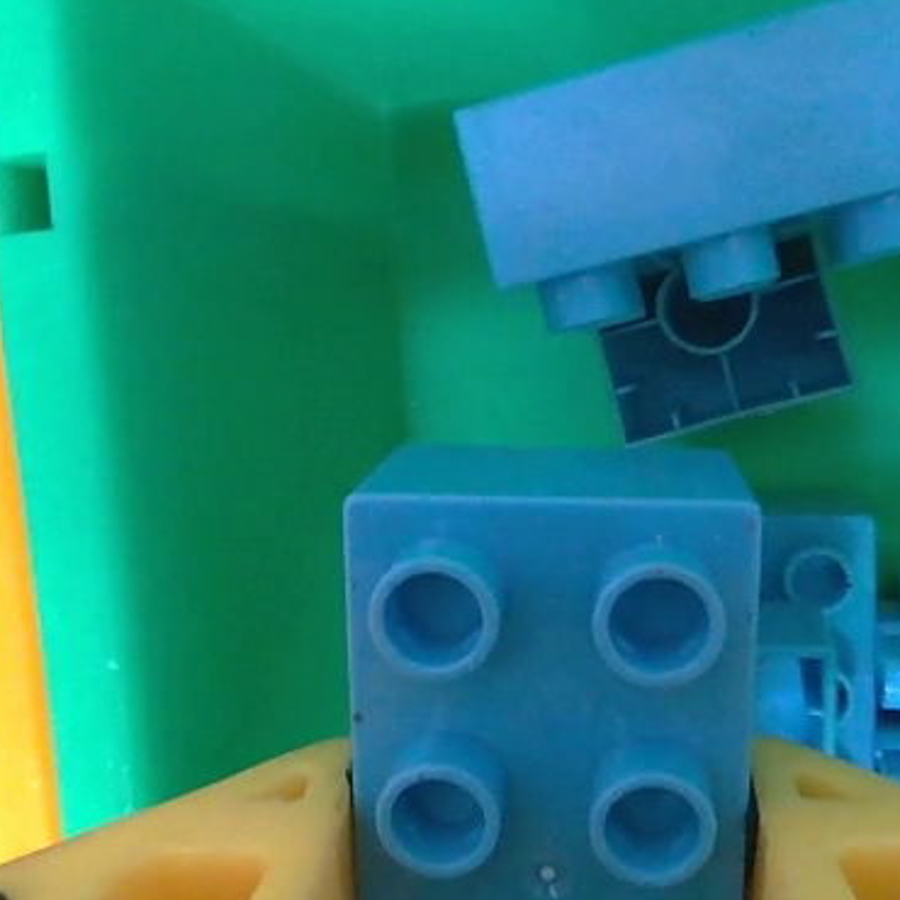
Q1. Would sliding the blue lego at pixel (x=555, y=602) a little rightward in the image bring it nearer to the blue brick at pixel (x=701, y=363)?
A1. Yes.

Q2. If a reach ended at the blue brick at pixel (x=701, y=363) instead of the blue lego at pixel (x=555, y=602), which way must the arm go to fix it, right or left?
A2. Left.

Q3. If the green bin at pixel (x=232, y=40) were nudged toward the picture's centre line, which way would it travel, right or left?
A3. Right.

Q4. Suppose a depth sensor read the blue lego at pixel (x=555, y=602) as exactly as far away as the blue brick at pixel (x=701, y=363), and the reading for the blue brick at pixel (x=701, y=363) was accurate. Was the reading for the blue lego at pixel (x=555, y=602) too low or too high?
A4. Too high.

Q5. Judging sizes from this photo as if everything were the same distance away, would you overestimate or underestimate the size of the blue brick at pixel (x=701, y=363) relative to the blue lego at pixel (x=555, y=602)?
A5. Underestimate.

